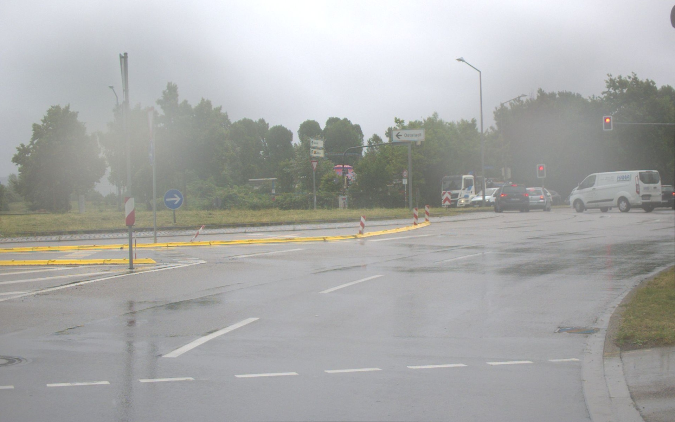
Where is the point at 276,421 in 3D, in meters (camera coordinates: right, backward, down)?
(-0.37, -7.67, 1.36)

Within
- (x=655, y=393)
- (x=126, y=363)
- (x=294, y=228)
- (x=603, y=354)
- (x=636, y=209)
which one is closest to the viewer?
(x=655, y=393)

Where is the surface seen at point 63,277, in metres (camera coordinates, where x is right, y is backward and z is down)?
(-4.64, -20.59, 1.20)

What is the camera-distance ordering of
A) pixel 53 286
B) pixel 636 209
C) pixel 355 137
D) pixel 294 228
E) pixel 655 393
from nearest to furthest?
1. pixel 655 393
2. pixel 53 286
3. pixel 294 228
4. pixel 355 137
5. pixel 636 209

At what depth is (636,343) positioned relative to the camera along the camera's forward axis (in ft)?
36.1

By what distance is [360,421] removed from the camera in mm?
7834

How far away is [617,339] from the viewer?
11.5 metres

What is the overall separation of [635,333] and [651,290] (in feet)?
11.8

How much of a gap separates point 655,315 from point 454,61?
3340 centimetres

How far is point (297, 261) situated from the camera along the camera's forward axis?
2254cm

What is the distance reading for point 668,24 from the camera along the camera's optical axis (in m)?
8.71

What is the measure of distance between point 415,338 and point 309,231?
47.2 feet

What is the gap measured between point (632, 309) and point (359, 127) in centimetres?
3272

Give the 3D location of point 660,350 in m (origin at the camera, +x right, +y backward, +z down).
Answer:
(2.90, -10.73, 1.27)

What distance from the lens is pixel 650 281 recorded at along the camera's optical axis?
1769 cm

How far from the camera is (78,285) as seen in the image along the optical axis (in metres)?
17.6

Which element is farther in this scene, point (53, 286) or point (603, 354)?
point (53, 286)

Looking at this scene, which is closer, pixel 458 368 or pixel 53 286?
pixel 458 368

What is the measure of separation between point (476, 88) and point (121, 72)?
85.6ft

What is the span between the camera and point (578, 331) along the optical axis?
12.4m

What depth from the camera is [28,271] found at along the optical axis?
20.5 metres

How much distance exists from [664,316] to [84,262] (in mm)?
12340
